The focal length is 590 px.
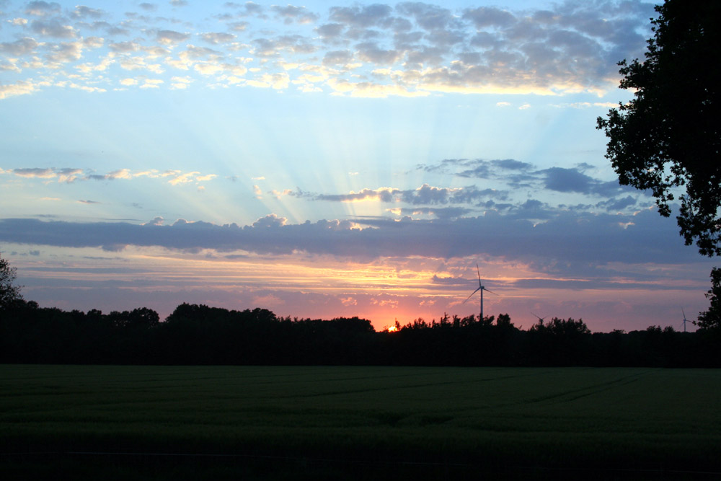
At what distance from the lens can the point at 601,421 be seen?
2184 centimetres

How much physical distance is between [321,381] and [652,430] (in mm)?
38103

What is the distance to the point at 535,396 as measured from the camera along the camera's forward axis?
121 feet

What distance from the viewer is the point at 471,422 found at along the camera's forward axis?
21328mm

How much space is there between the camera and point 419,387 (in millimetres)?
46688

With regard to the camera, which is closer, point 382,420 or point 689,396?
point 382,420

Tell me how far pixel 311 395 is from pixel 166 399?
911 cm

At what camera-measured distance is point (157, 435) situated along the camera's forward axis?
17.4 m

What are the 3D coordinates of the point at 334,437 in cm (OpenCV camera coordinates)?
(-77, 573, 1712)

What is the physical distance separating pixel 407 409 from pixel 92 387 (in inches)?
1015

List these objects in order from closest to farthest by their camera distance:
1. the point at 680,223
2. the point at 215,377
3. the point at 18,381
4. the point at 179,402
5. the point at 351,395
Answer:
the point at 680,223, the point at 179,402, the point at 351,395, the point at 18,381, the point at 215,377

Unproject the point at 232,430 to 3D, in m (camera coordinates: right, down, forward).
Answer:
(-4.03, 5.97, 18.52)

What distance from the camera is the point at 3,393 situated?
35.7 metres

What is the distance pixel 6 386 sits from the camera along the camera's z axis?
4234 cm

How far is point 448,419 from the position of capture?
23281 mm

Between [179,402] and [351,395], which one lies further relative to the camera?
[351,395]

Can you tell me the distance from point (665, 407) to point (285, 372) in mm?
56022

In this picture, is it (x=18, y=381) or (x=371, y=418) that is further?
(x=18, y=381)

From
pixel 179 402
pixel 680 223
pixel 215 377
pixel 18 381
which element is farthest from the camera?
pixel 215 377

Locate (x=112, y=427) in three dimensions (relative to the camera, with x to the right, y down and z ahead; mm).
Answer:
(-8126, 6109, 19250)

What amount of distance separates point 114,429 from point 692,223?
65.8 ft

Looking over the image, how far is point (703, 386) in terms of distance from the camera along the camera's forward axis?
171 feet

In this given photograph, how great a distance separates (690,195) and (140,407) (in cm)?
2390
